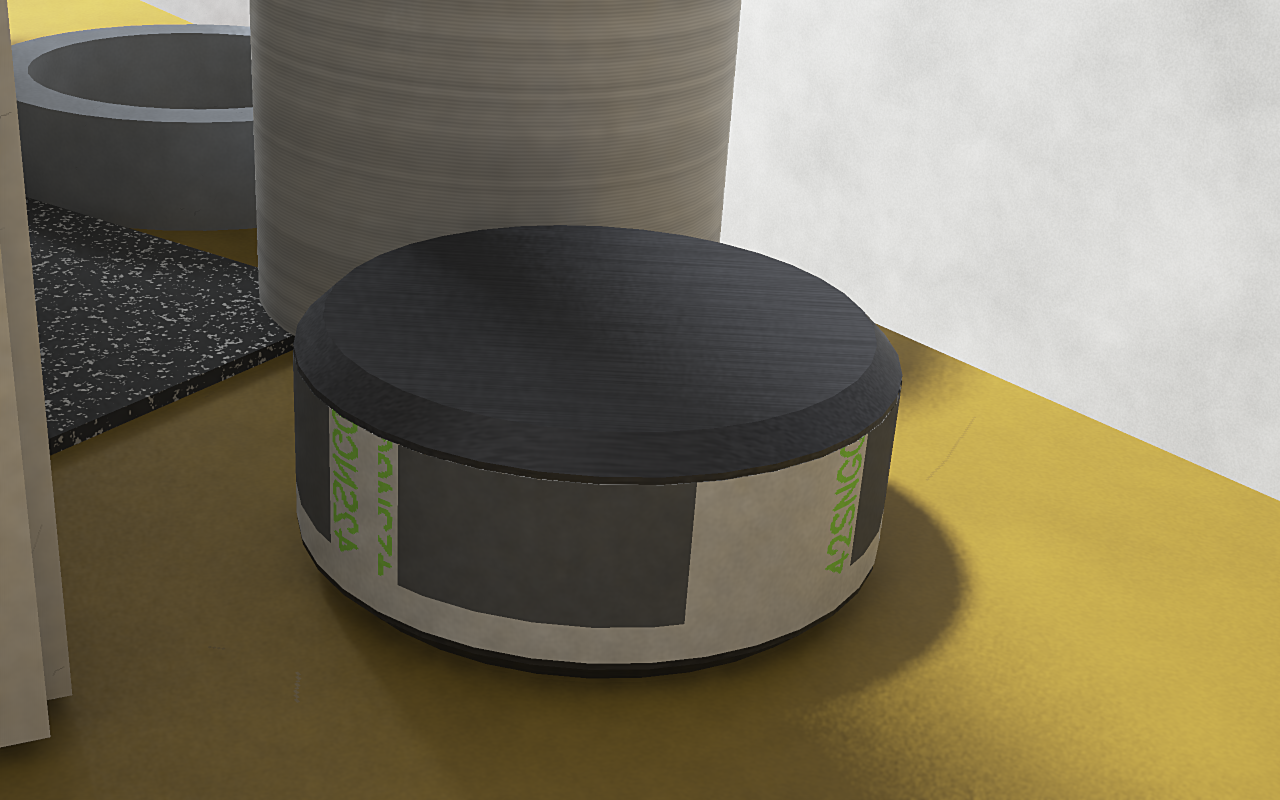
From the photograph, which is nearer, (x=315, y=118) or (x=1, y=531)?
(x=1, y=531)

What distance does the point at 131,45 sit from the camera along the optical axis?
1.356ft

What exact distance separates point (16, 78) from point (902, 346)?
20.7 centimetres

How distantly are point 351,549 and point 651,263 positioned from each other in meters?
0.068

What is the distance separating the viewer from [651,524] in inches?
7.68

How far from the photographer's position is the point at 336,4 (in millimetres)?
264

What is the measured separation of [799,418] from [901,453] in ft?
0.251

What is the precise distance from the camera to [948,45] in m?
0.658

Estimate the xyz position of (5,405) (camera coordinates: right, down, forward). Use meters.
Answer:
(-0.065, 0.001, 0.168)

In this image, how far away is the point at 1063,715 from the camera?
20.8 cm

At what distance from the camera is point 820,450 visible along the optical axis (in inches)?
7.95

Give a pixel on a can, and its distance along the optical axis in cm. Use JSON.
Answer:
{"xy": [592, 447], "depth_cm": 19.3}

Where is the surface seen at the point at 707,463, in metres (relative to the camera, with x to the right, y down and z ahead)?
(0.008, 0.008, 0.195)

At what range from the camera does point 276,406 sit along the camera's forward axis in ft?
0.904

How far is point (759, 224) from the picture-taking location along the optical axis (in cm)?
76.7

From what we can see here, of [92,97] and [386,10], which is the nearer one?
[386,10]

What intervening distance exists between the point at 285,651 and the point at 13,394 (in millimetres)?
56

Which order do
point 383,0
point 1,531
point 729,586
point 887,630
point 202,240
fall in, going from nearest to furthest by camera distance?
point 1,531 → point 729,586 → point 887,630 → point 383,0 → point 202,240
